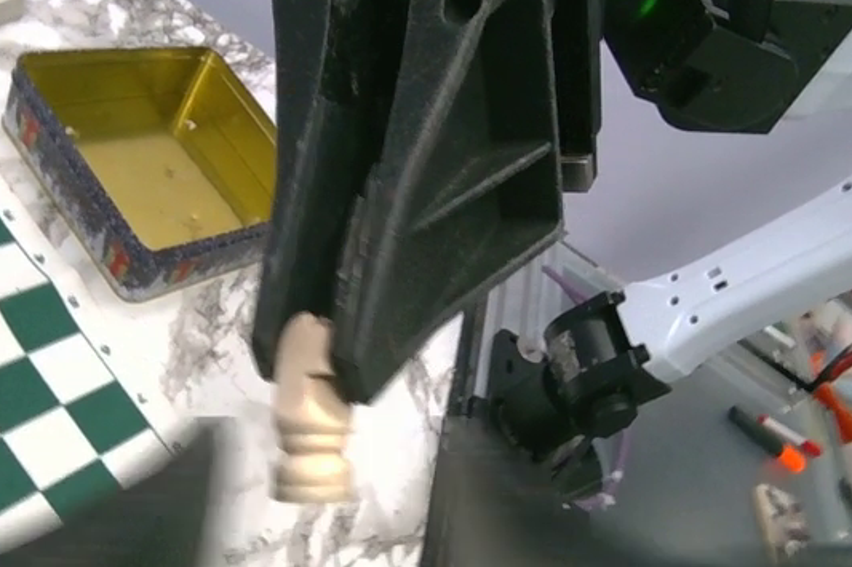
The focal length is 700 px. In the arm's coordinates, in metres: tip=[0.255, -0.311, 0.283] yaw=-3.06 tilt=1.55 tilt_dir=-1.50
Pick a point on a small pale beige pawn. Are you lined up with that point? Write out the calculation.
Small pale beige pawn: pixel (315, 412)
Going straight down, the gripper lands at: (332, 432)
Error right in the picture ≈ -0.008 m
Error up in the picture ≈ -0.003 m
Picture right, in the arm's axes = (cos(yaw), sin(yaw)) = (cos(-3.06), sin(-3.06)) = (-0.997, -0.082)
Picture up, in the arm's axes = (-sin(yaw), cos(yaw)) = (0.082, -0.997)
Move = error right × picture right + error up × picture up = -0.008 × (-0.997, -0.082) + (-0.003) × (0.082, -0.997) = (0.008, 0.004) m
New position = tip + move = (0.255, -0.311) + (0.008, 0.004) = (0.263, -0.307) m
Length of the move = √(0.008² + 0.004²) = 0.009 m
Lined up (within 0.02 m)? 0.009 < 0.02, so yes
